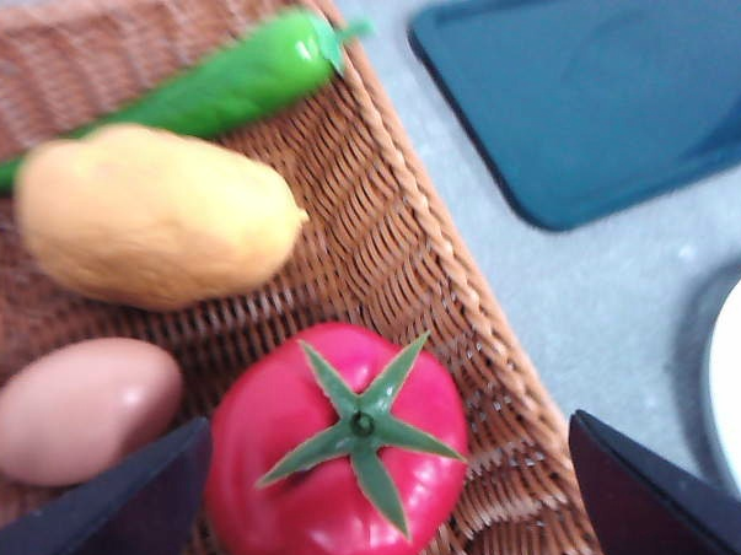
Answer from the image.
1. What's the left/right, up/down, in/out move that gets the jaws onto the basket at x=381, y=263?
left by 0.6 cm / up by 0.3 cm / forward by 11.3 cm
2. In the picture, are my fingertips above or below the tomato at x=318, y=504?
above
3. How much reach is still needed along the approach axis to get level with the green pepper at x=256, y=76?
13.0 cm
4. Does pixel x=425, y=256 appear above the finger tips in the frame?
yes
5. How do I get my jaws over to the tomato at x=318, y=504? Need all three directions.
left by 2.0 cm / down by 3.1 cm / forward by 1.3 cm
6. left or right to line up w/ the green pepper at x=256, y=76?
left
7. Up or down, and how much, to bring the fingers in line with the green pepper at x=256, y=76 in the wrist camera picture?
up by 7.4 cm
